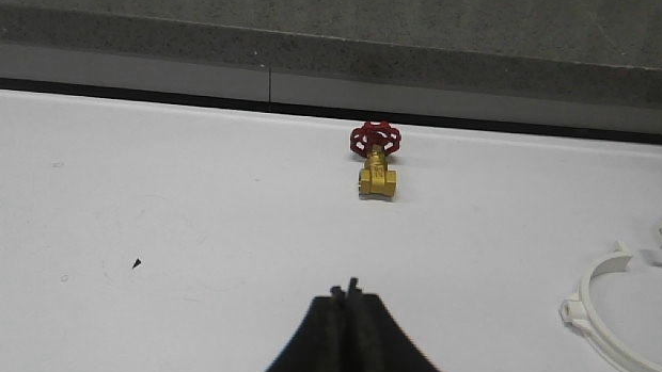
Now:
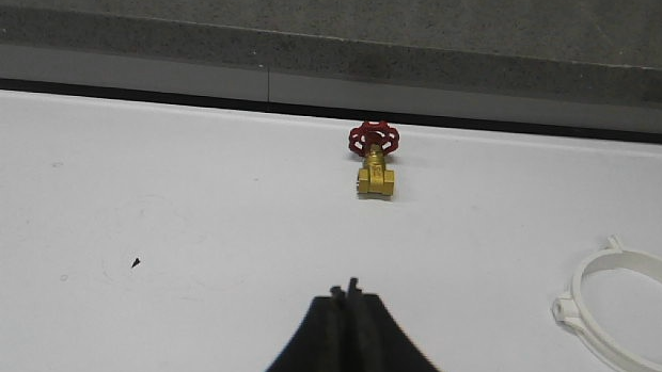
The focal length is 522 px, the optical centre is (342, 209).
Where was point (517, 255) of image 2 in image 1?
[519, 256]
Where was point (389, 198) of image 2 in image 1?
[390, 199]
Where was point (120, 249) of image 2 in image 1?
[120, 250]
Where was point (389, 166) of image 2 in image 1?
[390, 167]
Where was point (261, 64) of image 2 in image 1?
[262, 64]
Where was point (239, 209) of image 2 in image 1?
[240, 209]
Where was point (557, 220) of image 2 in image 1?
[560, 220]
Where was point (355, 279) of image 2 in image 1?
[355, 279]
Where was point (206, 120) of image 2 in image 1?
[207, 121]
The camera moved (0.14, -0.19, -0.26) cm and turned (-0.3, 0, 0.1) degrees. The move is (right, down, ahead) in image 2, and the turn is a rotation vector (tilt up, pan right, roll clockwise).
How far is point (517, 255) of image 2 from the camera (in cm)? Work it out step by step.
Match in image 1: (519, 256)
Lens distortion: small
Without the rotation = (519, 256) rotated by (0.3, 0, -0.1) degrees = (519, 253)
Parallax in x = 519 - 517 = 2 px, too small to triangulate
Depth: about 46.9 cm
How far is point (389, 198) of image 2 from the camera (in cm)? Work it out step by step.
Match in image 1: (390, 199)
Lens distortion: small
Without the rotation = (390, 199) rotated by (0.3, 0, -0.1) degrees = (390, 196)
Parallax in y = 196 - 198 = -2 px, too small to triangulate
Depth: about 50.8 cm
